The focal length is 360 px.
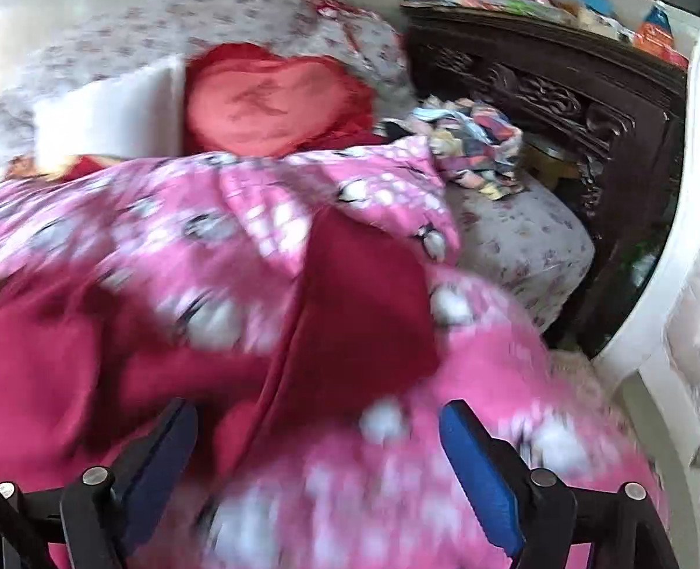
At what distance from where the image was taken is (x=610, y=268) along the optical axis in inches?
22.33

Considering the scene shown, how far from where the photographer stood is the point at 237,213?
35.6cm

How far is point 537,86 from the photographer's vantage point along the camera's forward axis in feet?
2.01

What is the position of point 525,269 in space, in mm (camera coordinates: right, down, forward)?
(240, -22, 449)

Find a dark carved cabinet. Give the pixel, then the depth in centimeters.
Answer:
(547,96), 59.9 centimeters

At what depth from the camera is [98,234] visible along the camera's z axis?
0.978ft

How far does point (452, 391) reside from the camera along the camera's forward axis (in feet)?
0.74

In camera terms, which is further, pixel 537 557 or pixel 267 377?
pixel 267 377

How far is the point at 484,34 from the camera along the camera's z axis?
0.70 meters

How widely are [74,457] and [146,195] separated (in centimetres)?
32.0

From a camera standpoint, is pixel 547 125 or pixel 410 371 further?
pixel 547 125

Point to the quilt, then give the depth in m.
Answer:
[383,544], 0.146 m

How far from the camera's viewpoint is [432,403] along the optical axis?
0.22m

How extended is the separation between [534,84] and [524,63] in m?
0.06

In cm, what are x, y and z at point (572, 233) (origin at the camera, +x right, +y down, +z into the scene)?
(35.9, -8.6, 49.2)

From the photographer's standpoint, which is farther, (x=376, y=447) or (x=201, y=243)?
(x=201, y=243)

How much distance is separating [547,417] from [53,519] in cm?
24.7

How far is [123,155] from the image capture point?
1.948 ft

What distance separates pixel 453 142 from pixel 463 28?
1.874 feet
